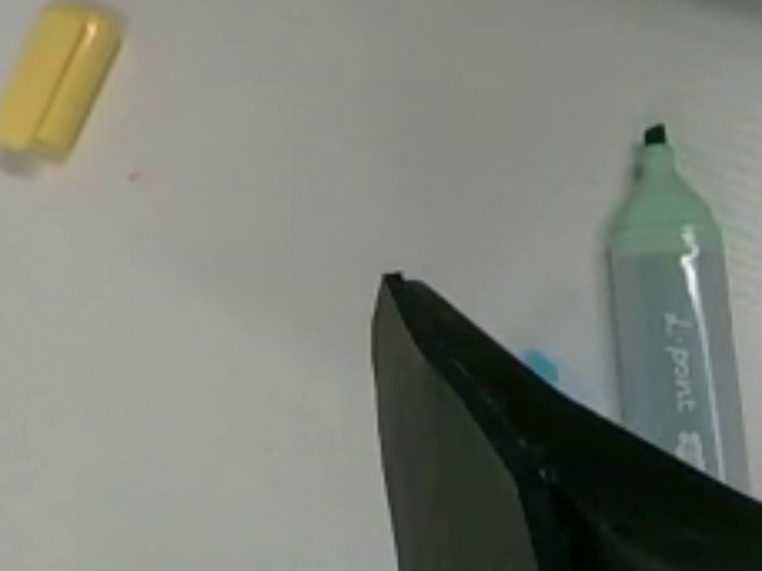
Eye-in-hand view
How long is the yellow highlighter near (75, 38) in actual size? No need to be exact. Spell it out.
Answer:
four centimetres
